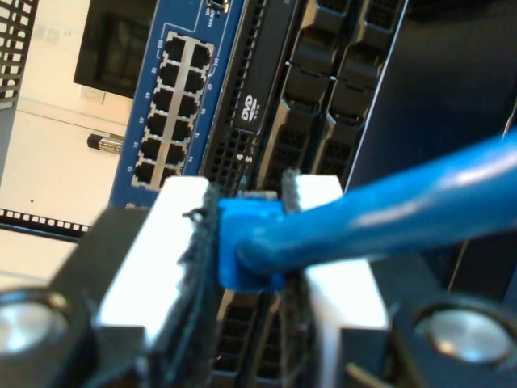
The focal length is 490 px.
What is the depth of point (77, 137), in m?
2.780
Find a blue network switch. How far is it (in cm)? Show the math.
Location: (192, 31)
Edges: (135, 91), (214, 111)
Size in the image = √((214 - 135)² + (111 - 91)²) = 81 px
Real size ≈ 4.4 cm
Depth = focal length × real size / size in the image = 490 × 4.4 / 81 = 26.6 cm
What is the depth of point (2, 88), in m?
0.563
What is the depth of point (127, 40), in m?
2.623
